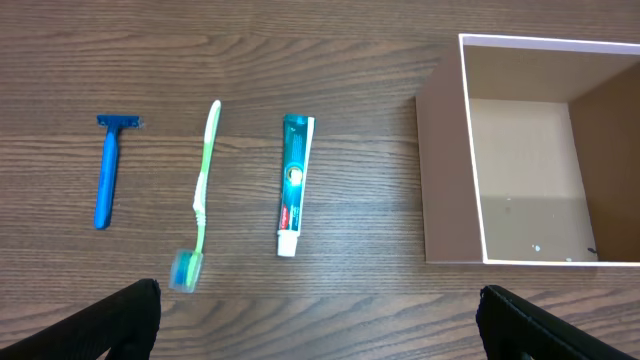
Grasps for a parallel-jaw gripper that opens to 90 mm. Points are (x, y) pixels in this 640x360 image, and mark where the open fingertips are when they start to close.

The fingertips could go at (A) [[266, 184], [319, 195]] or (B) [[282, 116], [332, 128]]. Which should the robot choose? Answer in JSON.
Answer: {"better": "A", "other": "slips"}

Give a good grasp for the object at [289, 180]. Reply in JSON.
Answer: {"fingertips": [[272, 180], [316, 181]]}

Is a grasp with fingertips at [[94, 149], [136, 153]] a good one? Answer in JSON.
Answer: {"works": true}

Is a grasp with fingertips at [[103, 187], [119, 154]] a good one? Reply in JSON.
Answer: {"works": false, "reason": "too_narrow"}

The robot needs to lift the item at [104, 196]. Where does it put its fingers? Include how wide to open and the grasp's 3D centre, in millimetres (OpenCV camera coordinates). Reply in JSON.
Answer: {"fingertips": [[93, 167], [129, 173]], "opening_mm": 35, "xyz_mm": [-204, -10, 315]}

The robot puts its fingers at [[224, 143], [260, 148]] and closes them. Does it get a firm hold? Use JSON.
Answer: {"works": false, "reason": "misses"}

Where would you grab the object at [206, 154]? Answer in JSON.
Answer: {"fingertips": [[187, 145], [231, 148]]}

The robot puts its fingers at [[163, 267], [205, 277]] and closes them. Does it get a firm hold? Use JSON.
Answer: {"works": true}

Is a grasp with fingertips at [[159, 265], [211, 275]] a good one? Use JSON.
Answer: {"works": true}

